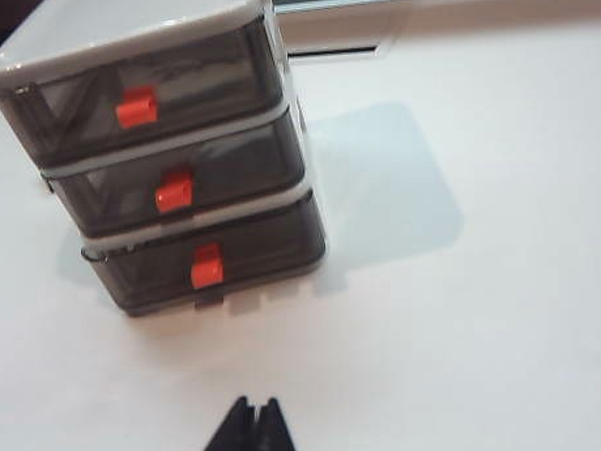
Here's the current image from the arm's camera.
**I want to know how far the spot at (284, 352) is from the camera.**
~12.0 inches.

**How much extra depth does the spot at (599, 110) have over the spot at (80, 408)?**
~3.4 inches.

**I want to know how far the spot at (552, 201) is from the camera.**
~13.4 inches.

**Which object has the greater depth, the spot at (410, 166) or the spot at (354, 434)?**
The spot at (410, 166).

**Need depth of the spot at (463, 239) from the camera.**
~13.2 inches.

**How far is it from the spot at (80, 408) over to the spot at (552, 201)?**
~11.0 inches.

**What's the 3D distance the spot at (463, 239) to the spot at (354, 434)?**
~5.1 inches.

